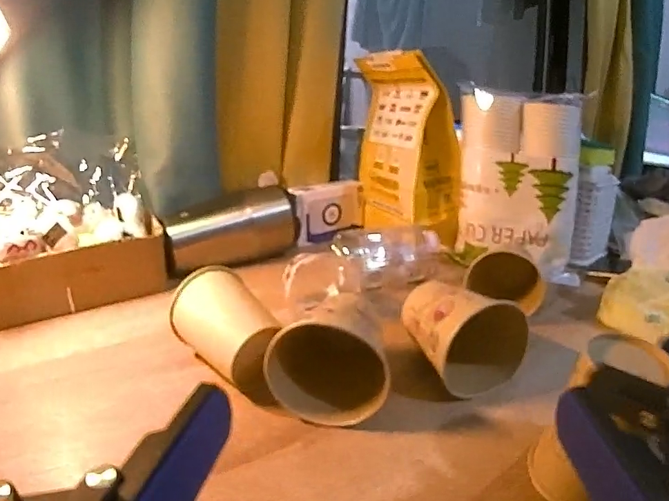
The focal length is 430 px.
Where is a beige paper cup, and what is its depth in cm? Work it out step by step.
Position in the image: (494, 335)
Edge pixels: (439, 281), (505, 381)
Span in pixels = sqrt((505 - 439)^2 + (381 - 281)^2) = 120 px
Physical span: about 9.1 cm
Distance from the camera = focal length * physical span / span in pixels = 430 * 9.1 / 120 = 32.6 cm
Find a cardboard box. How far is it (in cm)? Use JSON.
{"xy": [26, 291], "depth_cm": 29.8}
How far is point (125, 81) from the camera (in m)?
0.401
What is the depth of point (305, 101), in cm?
51.0
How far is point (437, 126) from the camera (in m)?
0.500
